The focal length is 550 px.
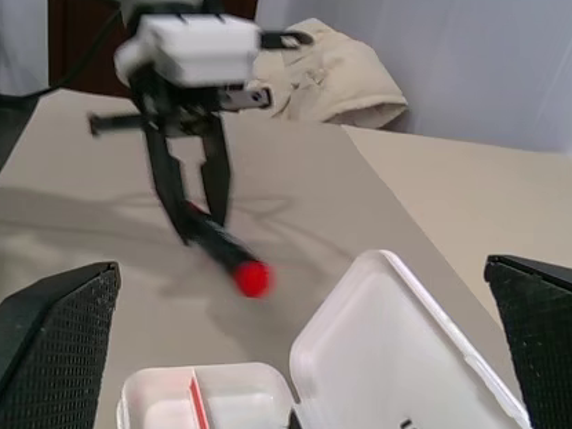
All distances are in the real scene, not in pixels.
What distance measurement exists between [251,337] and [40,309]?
0.273 meters

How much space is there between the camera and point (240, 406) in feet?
0.920

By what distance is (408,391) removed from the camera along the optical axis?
0.766ft

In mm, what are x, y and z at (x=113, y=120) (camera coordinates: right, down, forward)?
(-97, -53, 305)

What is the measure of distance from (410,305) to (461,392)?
44mm

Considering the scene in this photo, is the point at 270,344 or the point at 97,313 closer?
the point at 97,313

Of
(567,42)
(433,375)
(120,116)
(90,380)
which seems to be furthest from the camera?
(567,42)

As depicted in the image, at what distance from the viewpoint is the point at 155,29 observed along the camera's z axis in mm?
256

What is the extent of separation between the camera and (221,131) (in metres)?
0.311

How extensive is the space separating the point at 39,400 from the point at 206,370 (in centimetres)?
23.4

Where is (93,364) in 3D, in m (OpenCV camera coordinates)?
(-0.031, 0.024, 0.085)

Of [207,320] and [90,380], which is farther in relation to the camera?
[207,320]

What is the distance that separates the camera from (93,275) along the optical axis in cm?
8.9

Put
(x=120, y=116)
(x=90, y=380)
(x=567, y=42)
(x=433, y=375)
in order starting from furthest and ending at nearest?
(x=567, y=42) > (x=120, y=116) > (x=433, y=375) > (x=90, y=380)

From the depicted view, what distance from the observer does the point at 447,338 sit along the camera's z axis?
0.223m

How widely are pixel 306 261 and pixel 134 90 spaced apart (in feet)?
0.641

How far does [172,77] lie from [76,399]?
0.200m

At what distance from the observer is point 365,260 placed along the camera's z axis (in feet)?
0.878

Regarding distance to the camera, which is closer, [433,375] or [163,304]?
[433,375]

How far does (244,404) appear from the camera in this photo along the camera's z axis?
0.925ft

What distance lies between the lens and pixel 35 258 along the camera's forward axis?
1.178 ft

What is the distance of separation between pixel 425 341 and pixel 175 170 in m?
0.165

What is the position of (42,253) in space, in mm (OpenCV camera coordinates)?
(-169, 27, 366)
